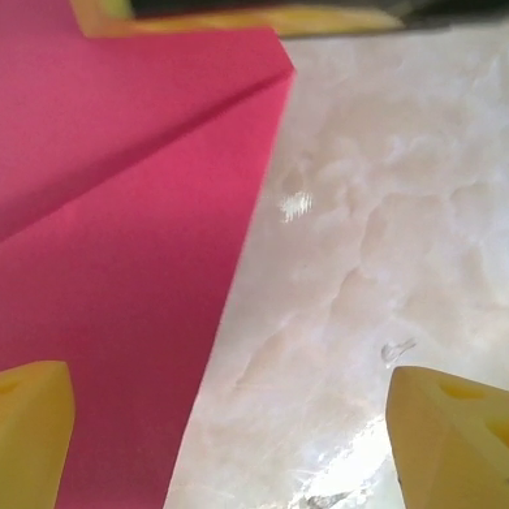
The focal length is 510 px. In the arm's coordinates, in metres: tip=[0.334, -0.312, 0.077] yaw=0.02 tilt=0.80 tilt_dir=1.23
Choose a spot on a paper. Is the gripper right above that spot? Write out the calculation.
Paper: at (81, 212)
Spot straight below the gripper: (215, 386)
Error right in the picture ≈ -0.028 m
Error up in the picture ≈ 0.033 m
Picture right, in the arm's axes = (cos(yaw), sin(yaw)) = (cos(0.02), sin(0.02)) = (1.000, 0.020)
Picture up, in the arm's axes = (-sin(yaw), cos(yaw)) = (-0.020, 1.000)
Move = error right · picture right + error up · picture up = -0.028 · (1.000, 0.020) + 0.033 · (-0.020, 1.000) = (-0.029, 0.032) m
Goal = tip + move = (0.334, -0.312) + (-0.029, 0.032) = (0.305, -0.280) m
Length of the move = √((-0.029)² + 0.032²) = 0.043 m
Lined up (within 0.02 m)? 0.043 ≥ 0.02, so no
